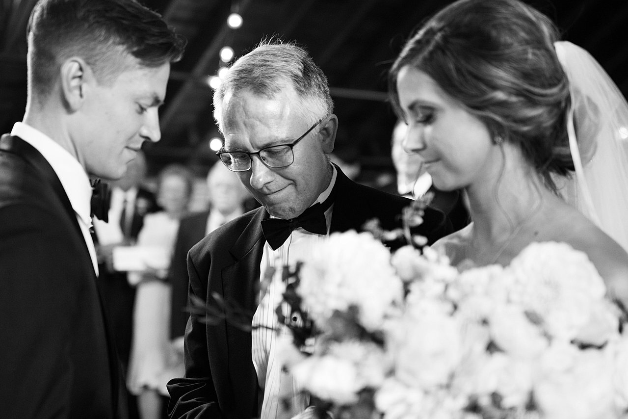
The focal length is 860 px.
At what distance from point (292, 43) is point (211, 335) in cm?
82

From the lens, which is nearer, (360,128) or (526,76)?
(526,76)

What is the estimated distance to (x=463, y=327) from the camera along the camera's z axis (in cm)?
127

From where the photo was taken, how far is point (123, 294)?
605 centimetres

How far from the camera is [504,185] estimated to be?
1790mm

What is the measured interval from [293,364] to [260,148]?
86 centimetres

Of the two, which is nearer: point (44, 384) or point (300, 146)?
point (44, 384)

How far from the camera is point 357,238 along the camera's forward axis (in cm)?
133

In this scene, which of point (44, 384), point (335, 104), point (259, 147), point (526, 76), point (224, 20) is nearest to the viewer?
point (44, 384)

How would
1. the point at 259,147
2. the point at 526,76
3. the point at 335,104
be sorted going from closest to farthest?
the point at 526,76 < the point at 259,147 < the point at 335,104

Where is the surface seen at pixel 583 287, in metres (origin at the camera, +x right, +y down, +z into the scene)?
(0.39, 0.11, 1.27)

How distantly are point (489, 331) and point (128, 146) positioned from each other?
78 centimetres

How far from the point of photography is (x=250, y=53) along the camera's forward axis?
2.14m

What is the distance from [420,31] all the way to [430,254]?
22.8 inches

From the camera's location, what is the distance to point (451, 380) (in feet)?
4.10

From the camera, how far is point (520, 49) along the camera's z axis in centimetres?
165

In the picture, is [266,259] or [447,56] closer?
[447,56]

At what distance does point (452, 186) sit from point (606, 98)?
418 millimetres

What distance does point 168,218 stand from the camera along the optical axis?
6.30 metres

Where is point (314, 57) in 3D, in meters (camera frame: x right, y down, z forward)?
(0.00, -1.34, 7.65)

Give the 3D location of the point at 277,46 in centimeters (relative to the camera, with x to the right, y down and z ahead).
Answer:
(-9, -40, 214)

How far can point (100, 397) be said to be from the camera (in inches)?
58.8

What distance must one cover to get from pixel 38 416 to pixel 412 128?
0.88 meters
